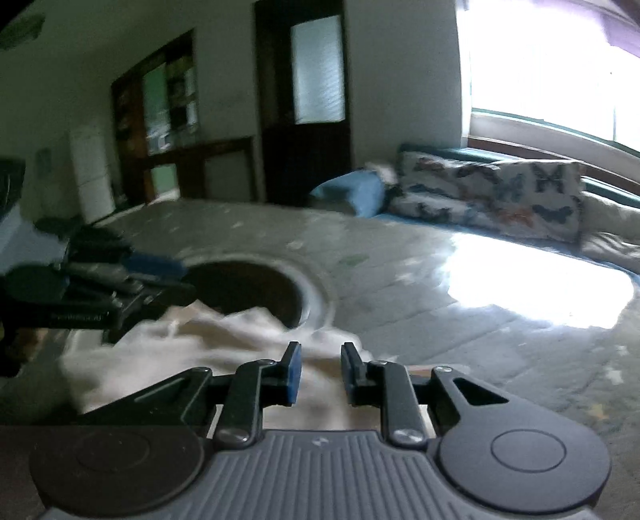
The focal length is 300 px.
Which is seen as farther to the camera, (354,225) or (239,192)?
(239,192)

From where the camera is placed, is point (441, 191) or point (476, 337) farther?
point (441, 191)

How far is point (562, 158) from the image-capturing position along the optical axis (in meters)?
1.485

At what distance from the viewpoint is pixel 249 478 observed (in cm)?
4.6

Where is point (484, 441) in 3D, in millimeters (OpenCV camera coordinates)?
(35, 36, 51)

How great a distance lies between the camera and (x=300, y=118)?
95.29 inches

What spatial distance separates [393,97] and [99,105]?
404.0cm

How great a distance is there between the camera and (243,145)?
7.770 feet

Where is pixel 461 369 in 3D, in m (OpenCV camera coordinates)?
(0.115, 0.077, 0.223)

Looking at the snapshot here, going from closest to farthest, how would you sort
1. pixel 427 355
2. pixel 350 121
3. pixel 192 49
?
pixel 427 355
pixel 350 121
pixel 192 49

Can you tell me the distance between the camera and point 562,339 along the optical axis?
0.233m

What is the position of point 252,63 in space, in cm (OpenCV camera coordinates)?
(-60.4, -180.7, 199.0)

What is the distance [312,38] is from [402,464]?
283.9cm

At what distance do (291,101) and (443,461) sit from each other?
280.6 centimetres

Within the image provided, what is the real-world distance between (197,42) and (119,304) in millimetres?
3206

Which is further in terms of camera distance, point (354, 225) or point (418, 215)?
point (418, 215)

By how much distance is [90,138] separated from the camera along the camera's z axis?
266.6 cm

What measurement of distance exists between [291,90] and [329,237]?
7.933ft

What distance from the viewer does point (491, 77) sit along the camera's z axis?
175.3cm

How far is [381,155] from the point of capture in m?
1.916

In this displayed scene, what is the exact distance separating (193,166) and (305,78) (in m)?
1.474

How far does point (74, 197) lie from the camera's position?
9.421 feet

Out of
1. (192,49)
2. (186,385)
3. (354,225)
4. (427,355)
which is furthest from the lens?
(192,49)
